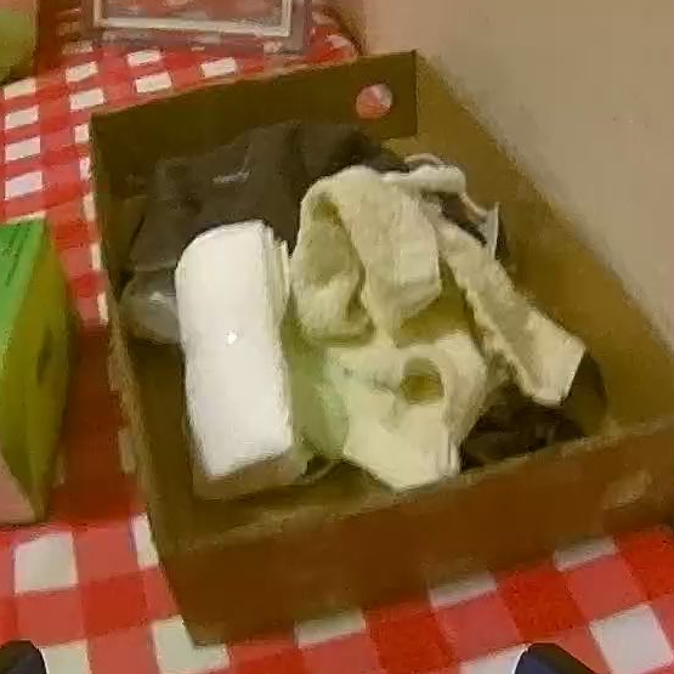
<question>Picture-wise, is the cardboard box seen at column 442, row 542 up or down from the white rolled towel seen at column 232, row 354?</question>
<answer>Down.</answer>
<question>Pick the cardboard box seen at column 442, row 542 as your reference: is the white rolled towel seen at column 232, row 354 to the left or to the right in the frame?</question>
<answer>Left.</answer>
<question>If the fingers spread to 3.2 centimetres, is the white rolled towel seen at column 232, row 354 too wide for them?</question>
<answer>Yep.</answer>
